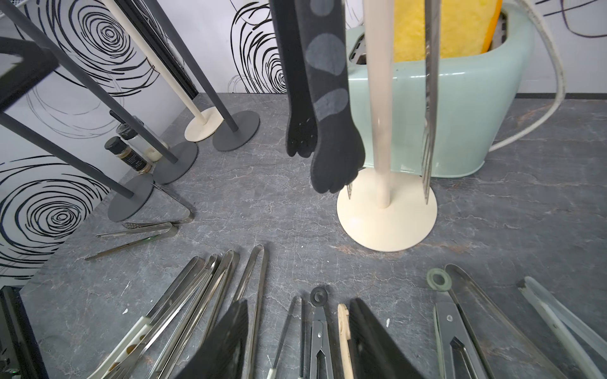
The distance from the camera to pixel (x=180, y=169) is 0.553 m.
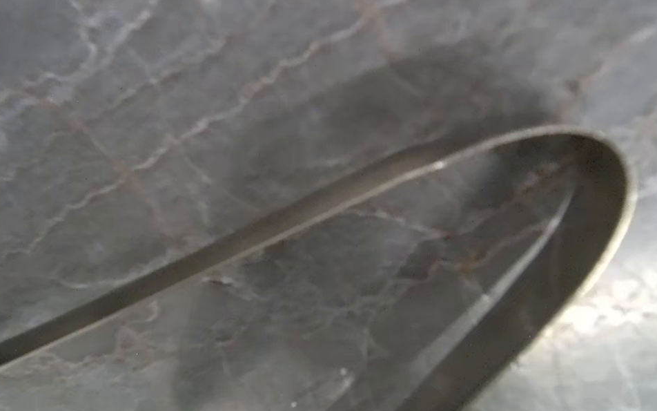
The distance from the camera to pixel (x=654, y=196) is 0.076 m.
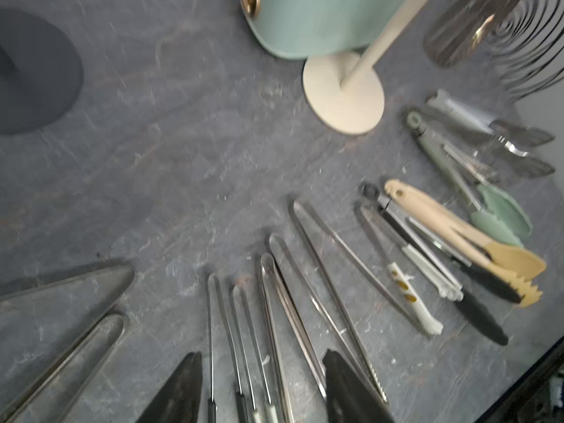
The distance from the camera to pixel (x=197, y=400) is 0.087 m.
